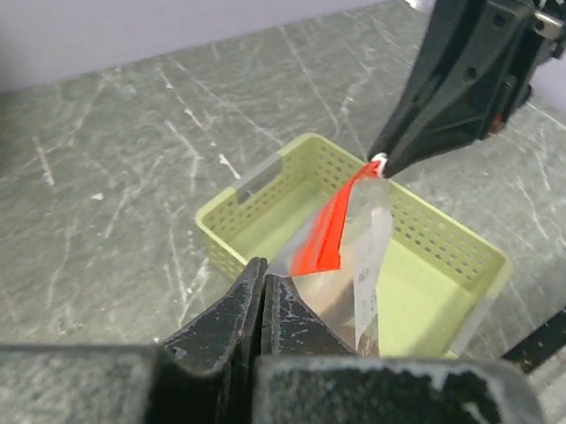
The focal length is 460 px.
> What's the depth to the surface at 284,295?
10.9 centimeters or so.
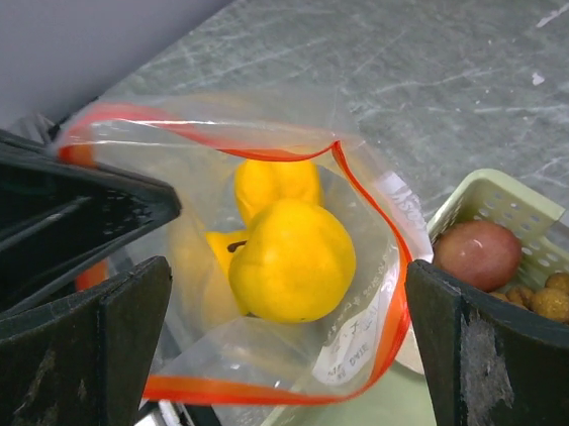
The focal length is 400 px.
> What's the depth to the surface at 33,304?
15.1 centimeters or so.
